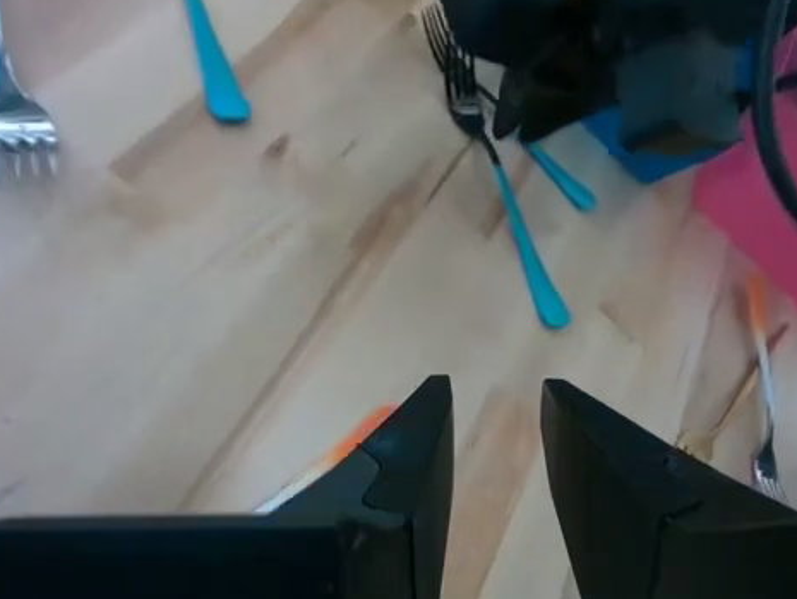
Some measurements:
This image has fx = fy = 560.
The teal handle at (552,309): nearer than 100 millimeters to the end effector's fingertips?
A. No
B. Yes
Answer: A
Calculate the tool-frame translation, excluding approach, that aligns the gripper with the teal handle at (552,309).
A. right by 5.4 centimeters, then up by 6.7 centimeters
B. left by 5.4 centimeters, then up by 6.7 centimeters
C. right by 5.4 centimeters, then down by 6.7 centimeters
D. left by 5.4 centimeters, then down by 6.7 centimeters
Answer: C
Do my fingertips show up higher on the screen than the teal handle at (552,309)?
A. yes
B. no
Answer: B
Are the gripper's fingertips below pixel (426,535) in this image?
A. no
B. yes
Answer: A
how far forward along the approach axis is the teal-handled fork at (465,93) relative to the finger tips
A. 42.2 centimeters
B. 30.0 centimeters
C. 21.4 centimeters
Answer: B
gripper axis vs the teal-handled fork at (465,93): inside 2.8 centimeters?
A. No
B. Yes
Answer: A
